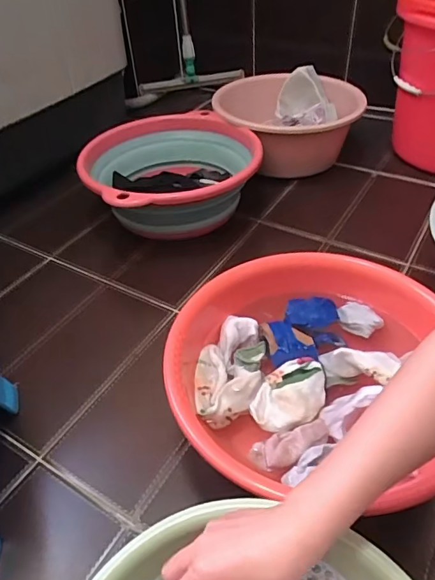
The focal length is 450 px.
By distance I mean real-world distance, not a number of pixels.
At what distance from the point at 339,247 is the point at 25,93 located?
914 mm

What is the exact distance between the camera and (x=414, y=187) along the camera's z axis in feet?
3.179

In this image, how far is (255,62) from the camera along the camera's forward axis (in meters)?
1.475

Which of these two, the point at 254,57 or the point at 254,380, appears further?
the point at 254,57

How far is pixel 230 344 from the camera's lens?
61.7cm

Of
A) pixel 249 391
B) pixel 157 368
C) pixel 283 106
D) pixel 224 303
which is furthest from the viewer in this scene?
pixel 283 106

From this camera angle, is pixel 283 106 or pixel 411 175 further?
pixel 283 106

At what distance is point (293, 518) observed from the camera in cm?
34.2

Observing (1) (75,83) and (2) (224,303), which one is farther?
(1) (75,83)

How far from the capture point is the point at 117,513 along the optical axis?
52.7 centimetres

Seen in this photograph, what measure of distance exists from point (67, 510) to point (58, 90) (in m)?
1.042

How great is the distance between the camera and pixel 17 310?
0.797 m

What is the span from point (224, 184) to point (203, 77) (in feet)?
2.563

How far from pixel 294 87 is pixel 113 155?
0.500 metres

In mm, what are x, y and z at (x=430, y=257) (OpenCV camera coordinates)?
(385, -58, 817)

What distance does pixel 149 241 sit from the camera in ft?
2.977

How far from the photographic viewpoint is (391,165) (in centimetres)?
107.3

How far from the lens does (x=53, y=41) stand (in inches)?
39.69

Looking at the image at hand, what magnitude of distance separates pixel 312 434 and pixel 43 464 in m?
0.339

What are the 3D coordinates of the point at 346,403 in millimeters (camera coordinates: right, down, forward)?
(155, 136, 543)

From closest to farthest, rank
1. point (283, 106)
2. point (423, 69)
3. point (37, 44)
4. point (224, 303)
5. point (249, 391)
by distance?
point (249, 391), point (224, 303), point (423, 69), point (37, 44), point (283, 106)

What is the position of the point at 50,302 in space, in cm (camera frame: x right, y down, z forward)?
(-30.2, 2.3, 82.0)

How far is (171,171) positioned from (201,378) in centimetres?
62.2
